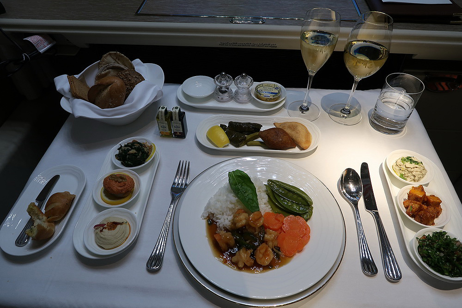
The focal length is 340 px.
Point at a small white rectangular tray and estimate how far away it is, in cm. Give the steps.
Pixel: (132, 207)
Endpoints: (75, 247), (159, 151)
Apparent size = √((159 - 75)² + (247 - 151)²) = 128 px
Real size ≈ 21.0 cm
Depth = focal length × real size / apparent size = 340 × 21.0 / 128 = 55.8 cm
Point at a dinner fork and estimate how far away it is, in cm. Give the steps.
Pixel: (175, 195)
Endpoints: (152, 269), (186, 160)
Apparent size = √((186 - 152)² + (269 - 160)²) = 114 px
Real size ≈ 18.4 cm
Depth = focal length × real size / apparent size = 340 × 18.4 / 114 = 54.9 cm
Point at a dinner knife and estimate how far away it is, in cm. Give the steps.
Pixel: (382, 234)
Endpoints: (361, 164), (395, 280)
Apparent size = √((395 - 361)² + (280 - 164)²) = 121 px
Real size ≈ 18.6 cm
Depth = focal length × real size / apparent size = 340 × 18.6 / 121 = 52.3 cm
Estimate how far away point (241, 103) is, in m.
0.758
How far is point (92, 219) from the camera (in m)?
0.522
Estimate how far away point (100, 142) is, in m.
0.675
